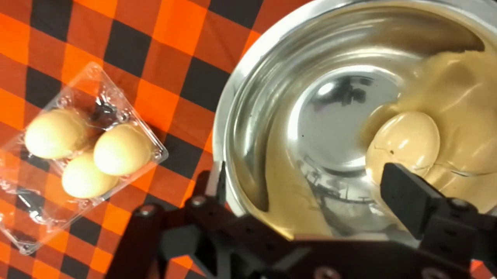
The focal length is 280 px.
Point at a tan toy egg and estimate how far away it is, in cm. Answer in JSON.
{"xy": [125, 145], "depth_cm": 25.2}
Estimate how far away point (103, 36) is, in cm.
27.4
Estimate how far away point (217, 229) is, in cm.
9.7
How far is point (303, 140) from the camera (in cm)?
25.8
